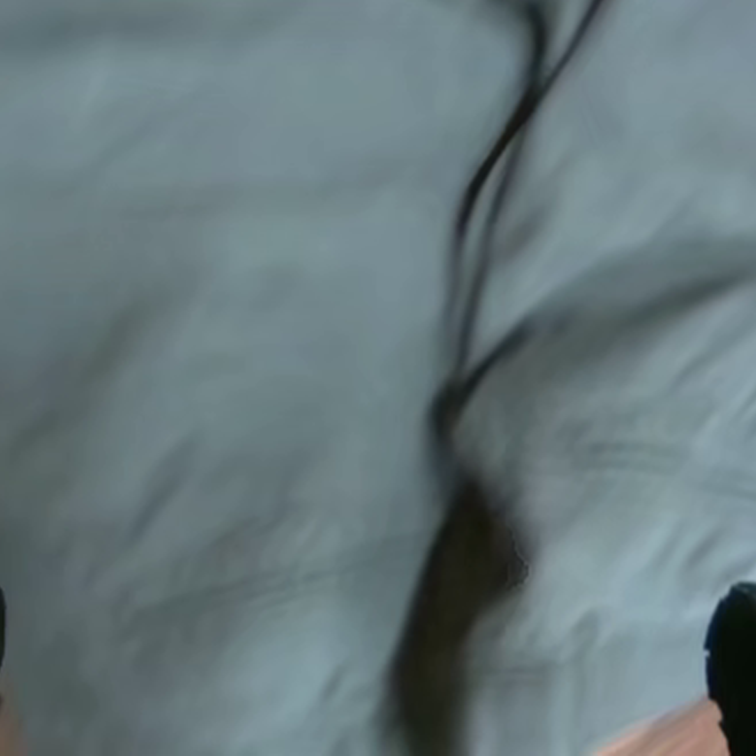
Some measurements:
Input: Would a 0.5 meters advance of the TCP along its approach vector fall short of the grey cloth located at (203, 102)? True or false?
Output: false
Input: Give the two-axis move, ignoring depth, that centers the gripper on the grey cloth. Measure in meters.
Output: left 0.061, up 0.030
